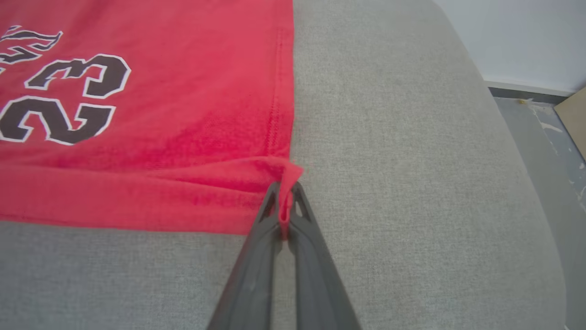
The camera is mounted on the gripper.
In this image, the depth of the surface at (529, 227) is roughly 17 cm.
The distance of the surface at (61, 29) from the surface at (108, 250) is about 20 cm.
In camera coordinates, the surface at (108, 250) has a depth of 13 cm.
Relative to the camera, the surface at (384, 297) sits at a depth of 14 cm.
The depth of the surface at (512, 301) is 15 cm.
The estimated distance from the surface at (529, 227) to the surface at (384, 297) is 14 cm.
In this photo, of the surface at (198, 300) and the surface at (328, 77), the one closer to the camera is the surface at (198, 300).
